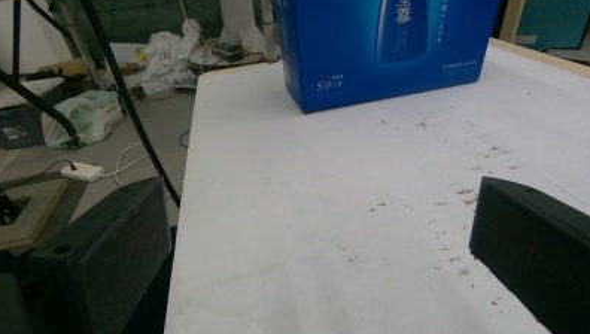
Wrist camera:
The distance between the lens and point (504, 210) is 0.082 meters.
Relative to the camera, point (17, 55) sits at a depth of 2.417 meters.
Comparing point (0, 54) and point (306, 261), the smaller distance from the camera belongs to point (306, 261).
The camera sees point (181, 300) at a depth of 0.202 meters.
